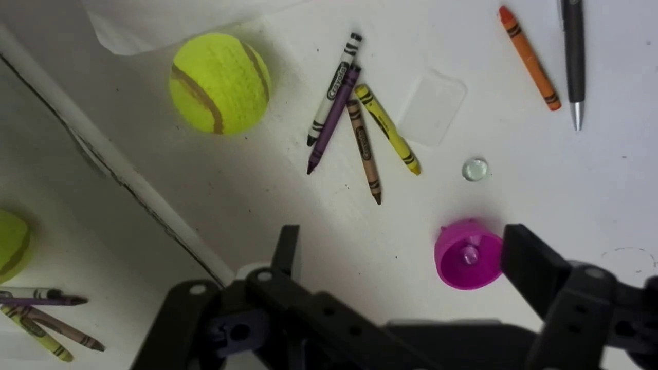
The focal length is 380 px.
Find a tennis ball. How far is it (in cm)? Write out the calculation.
Location: (221, 84)
Endpoints: (170, 73), (270, 94)
Size in pixels = √((270 − 170)² + (94 − 73)²) = 102 px
Actual size ≈ 5.8 cm
Depth = focal length × actual size / size in pixels = 380 × 5.8 / 102 = 21.6 cm
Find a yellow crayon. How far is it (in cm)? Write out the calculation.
Location: (388, 131)
Endpoints: (358, 85), (420, 173)
Size in pixels = √((420 − 358)² + (173 − 85)²) = 108 px
Actual size ≈ 8.5 cm
Depth = focal length × actual size / size in pixels = 380 × 8.5 / 108 = 29.9 cm
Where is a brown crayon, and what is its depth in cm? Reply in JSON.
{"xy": [364, 151], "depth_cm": 28.9}
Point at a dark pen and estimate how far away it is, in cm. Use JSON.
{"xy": [573, 51], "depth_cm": 25.9}
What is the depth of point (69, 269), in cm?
34.7
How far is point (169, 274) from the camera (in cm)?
34.5
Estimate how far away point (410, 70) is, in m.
0.27
